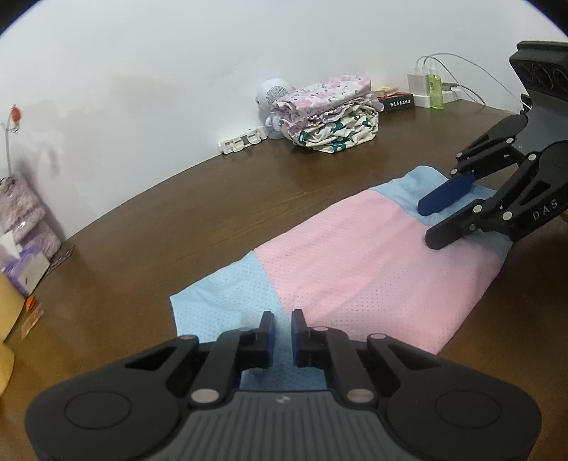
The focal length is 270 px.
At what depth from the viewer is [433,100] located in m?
0.469

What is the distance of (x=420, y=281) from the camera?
0.160m

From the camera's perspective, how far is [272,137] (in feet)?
1.717

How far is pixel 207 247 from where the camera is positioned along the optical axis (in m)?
0.274

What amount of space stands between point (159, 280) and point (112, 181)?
0.421m

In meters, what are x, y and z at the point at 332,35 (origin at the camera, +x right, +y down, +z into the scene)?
(0.113, -0.526, 0.454)

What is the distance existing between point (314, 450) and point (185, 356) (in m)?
0.055

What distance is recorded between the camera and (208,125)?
0.512m

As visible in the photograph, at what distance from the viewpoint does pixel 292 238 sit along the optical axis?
0.691ft

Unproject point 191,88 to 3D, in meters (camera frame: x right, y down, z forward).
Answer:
(-0.198, -0.360, 0.454)

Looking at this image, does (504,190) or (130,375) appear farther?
(504,190)

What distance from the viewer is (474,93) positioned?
490 millimetres

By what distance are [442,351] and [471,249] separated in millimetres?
84

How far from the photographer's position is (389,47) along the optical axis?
491 millimetres

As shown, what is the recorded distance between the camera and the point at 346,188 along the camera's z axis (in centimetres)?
28.8

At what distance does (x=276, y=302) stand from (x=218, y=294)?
0.044 metres

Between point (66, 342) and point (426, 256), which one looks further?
point (66, 342)

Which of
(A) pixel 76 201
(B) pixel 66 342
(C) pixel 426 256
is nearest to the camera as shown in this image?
(C) pixel 426 256

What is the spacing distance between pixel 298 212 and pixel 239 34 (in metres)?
0.466

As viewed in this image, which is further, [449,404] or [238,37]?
[238,37]

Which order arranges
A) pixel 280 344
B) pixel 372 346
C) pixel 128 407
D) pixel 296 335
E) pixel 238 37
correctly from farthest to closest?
pixel 238 37 → pixel 280 344 → pixel 296 335 → pixel 372 346 → pixel 128 407

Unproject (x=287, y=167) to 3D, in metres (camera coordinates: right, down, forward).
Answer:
(0.005, -0.135, 0.379)

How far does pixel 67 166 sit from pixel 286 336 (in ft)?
2.112
